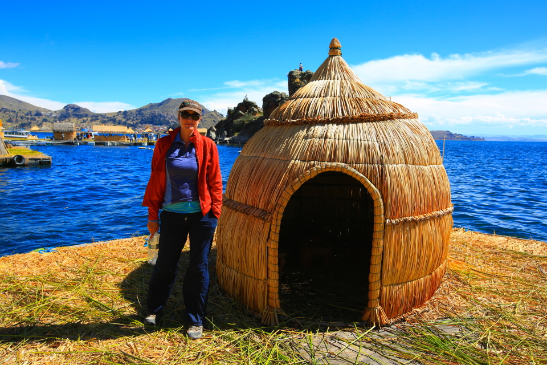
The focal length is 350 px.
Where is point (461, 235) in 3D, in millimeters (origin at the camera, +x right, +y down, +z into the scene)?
(3957, 1123, 7391)

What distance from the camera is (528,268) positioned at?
5.61 meters

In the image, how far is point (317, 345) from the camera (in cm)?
352

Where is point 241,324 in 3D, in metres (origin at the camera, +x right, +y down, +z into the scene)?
(-0.35, 1.57, 3.89)

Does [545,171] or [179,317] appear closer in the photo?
[179,317]

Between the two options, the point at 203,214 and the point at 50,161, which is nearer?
the point at 203,214

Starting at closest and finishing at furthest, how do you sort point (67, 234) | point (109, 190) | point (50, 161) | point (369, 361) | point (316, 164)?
point (369, 361) < point (316, 164) < point (67, 234) < point (109, 190) < point (50, 161)

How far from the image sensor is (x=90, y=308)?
4.06 m

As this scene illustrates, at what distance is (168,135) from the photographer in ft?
12.0

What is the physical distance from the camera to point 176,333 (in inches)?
143

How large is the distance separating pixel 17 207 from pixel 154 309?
615 inches

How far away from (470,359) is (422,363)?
456 mm

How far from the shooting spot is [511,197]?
796 inches

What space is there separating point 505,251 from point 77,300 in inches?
272

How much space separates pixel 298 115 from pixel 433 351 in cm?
295

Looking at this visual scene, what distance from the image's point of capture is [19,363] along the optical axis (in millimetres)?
3100

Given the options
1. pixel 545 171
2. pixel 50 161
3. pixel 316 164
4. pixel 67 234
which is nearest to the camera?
pixel 316 164

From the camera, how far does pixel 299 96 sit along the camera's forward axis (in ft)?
15.4

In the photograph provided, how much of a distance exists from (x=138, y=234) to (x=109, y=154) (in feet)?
167

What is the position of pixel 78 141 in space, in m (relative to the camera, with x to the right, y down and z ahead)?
(-43.69, -9.28, 78.75)

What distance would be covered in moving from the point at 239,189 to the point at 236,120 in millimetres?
76437

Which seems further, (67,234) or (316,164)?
(67,234)

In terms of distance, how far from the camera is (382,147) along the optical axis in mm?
3916
